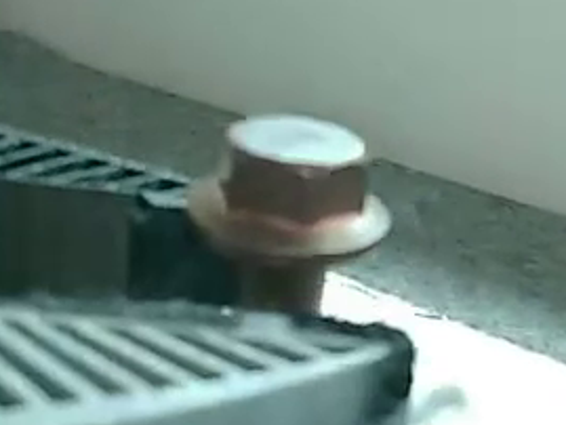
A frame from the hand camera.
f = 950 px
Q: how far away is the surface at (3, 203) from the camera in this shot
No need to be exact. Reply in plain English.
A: The depth of the surface at (3, 203) is 4 inches.
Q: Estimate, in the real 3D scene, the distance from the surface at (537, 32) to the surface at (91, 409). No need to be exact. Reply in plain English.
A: The straight-line distance between the surface at (537, 32) and the surface at (91, 409) is 18 inches.
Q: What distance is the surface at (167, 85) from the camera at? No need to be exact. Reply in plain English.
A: The surface at (167, 85) is at a depth of 26 inches.
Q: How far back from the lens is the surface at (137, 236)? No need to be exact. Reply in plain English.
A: Along the camera's viewing axis, the surface at (137, 236) is 4 inches out.
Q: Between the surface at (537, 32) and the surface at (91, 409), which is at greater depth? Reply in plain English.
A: From the camera's viewpoint, the farther of the surface at (537, 32) and the surface at (91, 409) is the surface at (537, 32).
